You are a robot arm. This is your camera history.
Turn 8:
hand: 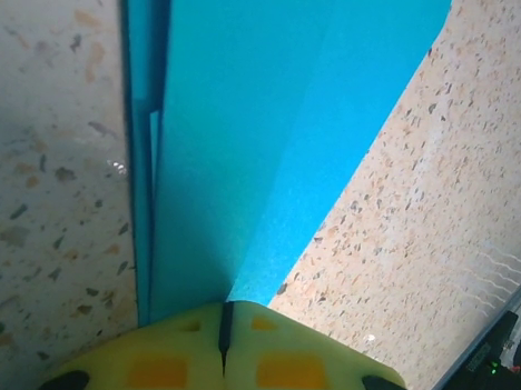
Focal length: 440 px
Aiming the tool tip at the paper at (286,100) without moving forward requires 0.4 in to the right and 1.9 in up.
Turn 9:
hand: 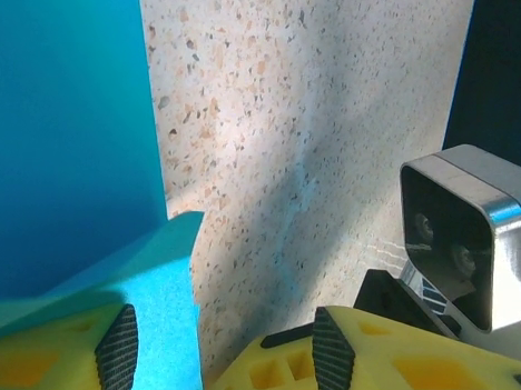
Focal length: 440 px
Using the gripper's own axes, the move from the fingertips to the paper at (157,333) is 0.6 in to the left, 0.3 in down and 0.2 in forward.
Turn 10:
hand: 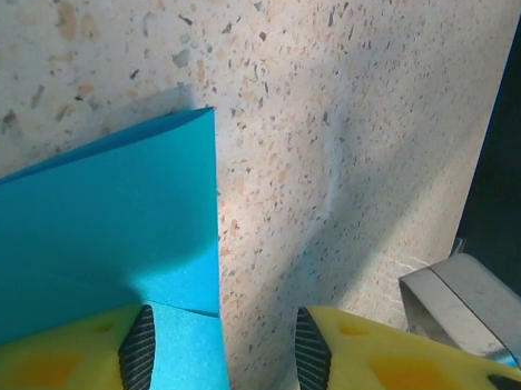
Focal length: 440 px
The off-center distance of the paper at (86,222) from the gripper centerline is 0.9 in to the left.
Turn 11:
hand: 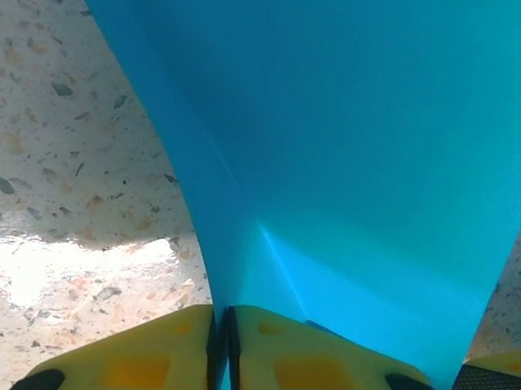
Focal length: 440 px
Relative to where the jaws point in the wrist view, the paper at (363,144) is 1.2 in up.
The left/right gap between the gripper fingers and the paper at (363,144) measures 1.3 in to the right.
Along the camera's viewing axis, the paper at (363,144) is 4.1 in out.
